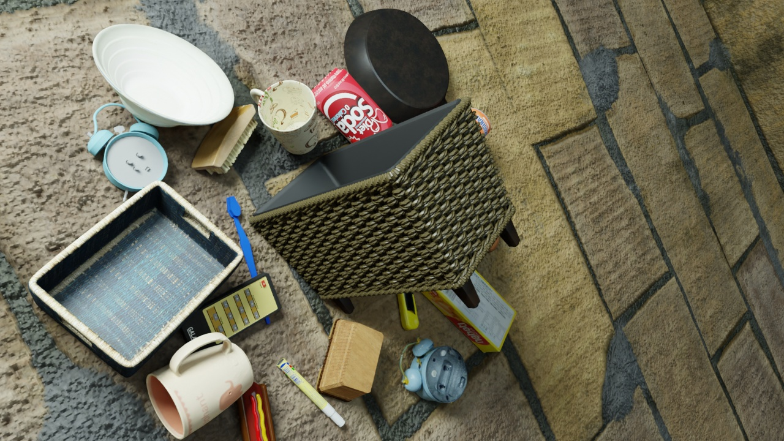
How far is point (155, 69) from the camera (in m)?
0.701
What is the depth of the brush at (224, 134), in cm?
79.1
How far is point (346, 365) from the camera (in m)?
0.787
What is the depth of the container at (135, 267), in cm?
65.9
